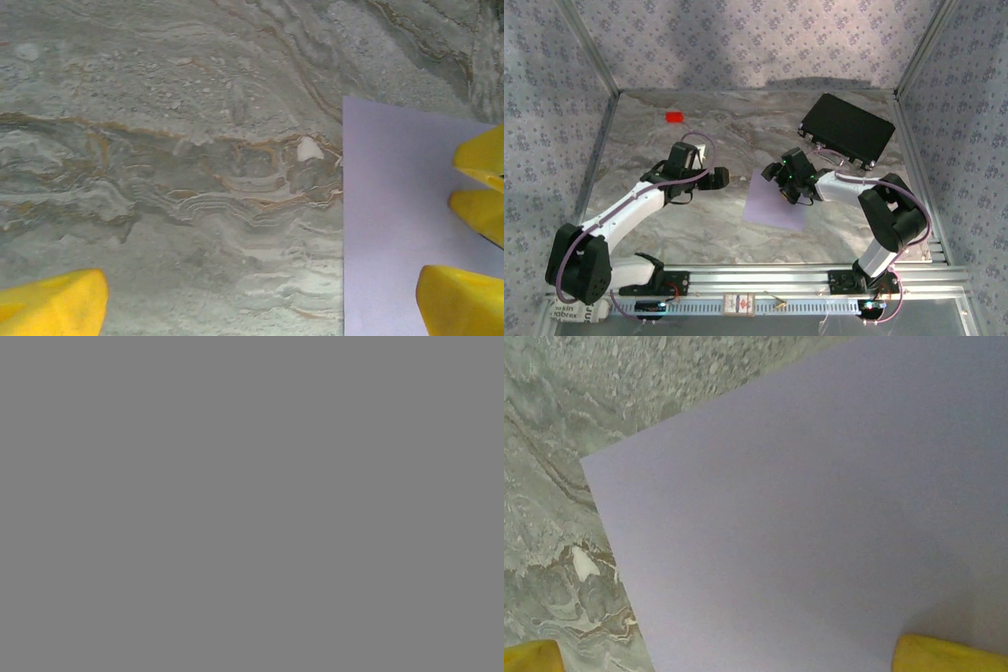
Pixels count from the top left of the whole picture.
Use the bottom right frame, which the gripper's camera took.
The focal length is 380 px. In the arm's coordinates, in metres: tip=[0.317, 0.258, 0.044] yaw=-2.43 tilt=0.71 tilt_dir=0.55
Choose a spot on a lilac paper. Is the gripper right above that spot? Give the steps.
Lilac paper: at (800, 543)
Going straight down, the gripper lands at: (786, 608)
Gap right in the picture: about 0.003 m
Gap up in the picture: about 0.022 m
Picture right, in the arm's axes = (cos(yaw), sin(yaw)) = (cos(-2.43), sin(-2.43)) = (-0.757, -0.653)
Picture up, in the arm's axes = (-sin(yaw), cos(yaw)) = (0.653, -0.757)
Move = gap right * picture right + gap up * picture up = 0.003 * (-0.757, -0.653) + 0.022 * (0.653, -0.757) = (0.012, -0.019) m
Target = tip + move = (0.317, 0.258) + (0.012, -0.019) = (0.329, 0.239) m
Length of the move = sqrt(0.012^2 + (-0.019)^2) = 0.022 m
Lined up (within 0.02 m)? 0.022 >= 0.02, so no
